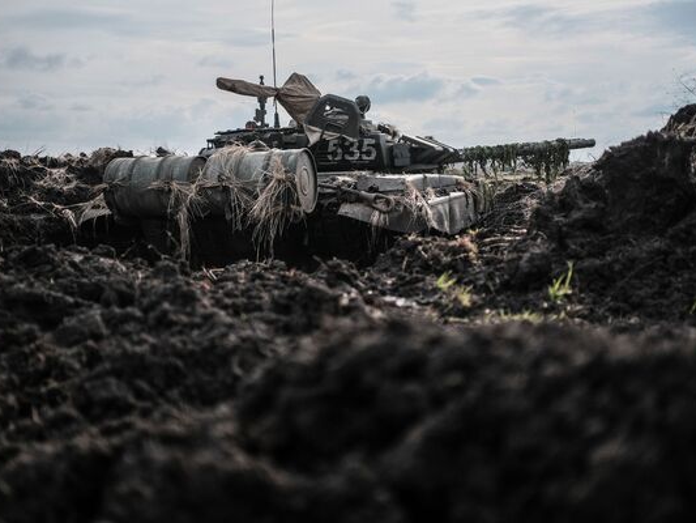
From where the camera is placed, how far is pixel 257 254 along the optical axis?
33.3 feet

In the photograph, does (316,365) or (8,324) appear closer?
(316,365)

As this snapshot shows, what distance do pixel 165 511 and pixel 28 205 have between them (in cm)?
1082

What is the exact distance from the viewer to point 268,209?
9786mm

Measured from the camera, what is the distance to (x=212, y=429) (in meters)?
2.48

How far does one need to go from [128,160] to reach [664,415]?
30.9 feet

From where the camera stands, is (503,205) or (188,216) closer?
(188,216)

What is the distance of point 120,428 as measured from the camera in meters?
3.36

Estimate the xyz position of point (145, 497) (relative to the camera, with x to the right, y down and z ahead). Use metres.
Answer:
(-0.49, 0.57, 2.31)

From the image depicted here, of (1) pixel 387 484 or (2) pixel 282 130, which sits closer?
(1) pixel 387 484

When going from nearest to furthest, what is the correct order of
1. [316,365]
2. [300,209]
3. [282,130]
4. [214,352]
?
[316,365] < [214,352] < [300,209] < [282,130]

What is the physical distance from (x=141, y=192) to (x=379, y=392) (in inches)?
335

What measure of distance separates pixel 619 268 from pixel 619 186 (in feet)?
4.70

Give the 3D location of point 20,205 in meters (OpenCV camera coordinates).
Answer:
(-4.17, -0.71, 12.24)

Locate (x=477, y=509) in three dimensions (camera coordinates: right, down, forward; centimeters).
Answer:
(28, 53, 206)

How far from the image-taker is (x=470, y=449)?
7.12 ft

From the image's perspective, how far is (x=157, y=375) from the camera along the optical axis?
3872 millimetres

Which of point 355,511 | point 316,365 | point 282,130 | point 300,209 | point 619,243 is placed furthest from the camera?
point 282,130

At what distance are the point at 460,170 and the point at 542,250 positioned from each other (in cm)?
1038

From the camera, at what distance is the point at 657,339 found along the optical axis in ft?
12.8

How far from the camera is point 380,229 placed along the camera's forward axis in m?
10.2

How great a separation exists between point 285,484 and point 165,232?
9.06 m

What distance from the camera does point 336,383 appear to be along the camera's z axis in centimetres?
245
